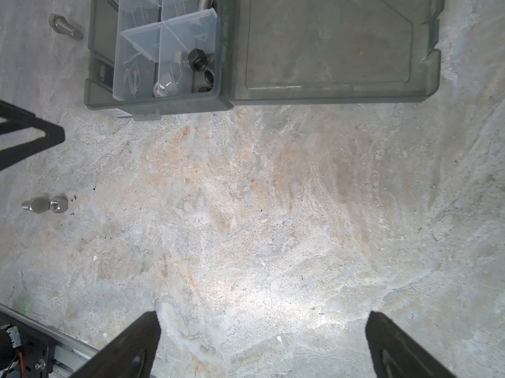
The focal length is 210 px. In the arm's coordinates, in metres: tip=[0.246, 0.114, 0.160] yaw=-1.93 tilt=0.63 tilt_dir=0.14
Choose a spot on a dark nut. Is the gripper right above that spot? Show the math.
Dark nut: at (196, 57)
Spot straight below the gripper: (303, 260)
Gap right in the image ≈ -0.122 m
Gap up in the image ≈ 0.228 m
Image right, in the arm's axes = (cos(yaw), sin(yaw)) = (cos(-1.93), sin(-1.93)) = (-0.352, -0.936)
Image up, in the arm's axes = (-sin(yaw), cos(yaw)) = (0.936, -0.352)
Move = gap right × image right + gap up × image up = -0.122 × (-0.352, -0.936) + 0.228 × (0.936, -0.352) = (0.256, 0.034) m
New position = tip + move = (0.246, 0.114) + (0.256, 0.034) = (0.502, 0.148) m
Distance to move = √(0.256² + 0.034²) = 0.258 m
Lined up (within 0.02 m)? 0.258 ≥ 0.02, so no
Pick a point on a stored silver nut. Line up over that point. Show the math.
Stored silver nut: at (59, 203)
Spot straight below the gripper: (303, 260)
Gap right in the image ≈ -0.405 m
Gap up in the image ≈ 0.069 m
Image right, in the arm's axes = (cos(yaw), sin(yaw)) = (cos(-1.93), sin(-1.93)) = (-0.352, -0.936)
Image up, in the arm's axes = (-sin(yaw), cos(yaw)) = (0.936, -0.352)
Move = gap right × image right + gap up × image up = -0.405 × (-0.352, -0.936) + 0.069 × (0.936, -0.352) = (0.207, 0.355) m
New position = tip + move = (0.246, 0.114) + (0.207, 0.355) = (0.453, 0.469) m
Distance to move = √(0.207² + 0.355²) = 0.411 m
Lined up before the move (within 0.02 m)? 0.411 ≥ 0.02, so no
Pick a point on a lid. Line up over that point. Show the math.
Lid: at (314, 51)
Spot straight below the gripper: (303, 260)
Gap right in the image ≈ 0.017 m
Gap up in the image ≈ 0.218 m
Image right, in the arm's axes = (cos(yaw), sin(yaw)) = (cos(-1.93), sin(-1.93)) = (-0.352, -0.936)
Image up, in the arm's axes = (-sin(yaw), cos(yaw)) = (0.936, -0.352)
Move = gap right × image right + gap up × image up = 0.017 × (-0.352, -0.936) + 0.218 × (0.936, -0.352) = (0.198, -0.093) m
New position = tip + move = (0.246, 0.114) + (0.198, -0.093) = (0.444, 0.021) m
Distance to move = √(0.198² + (-0.093)²) = 0.219 m
Lined up before the move (within 0.02 m)? 0.219 ≥ 0.02, so no
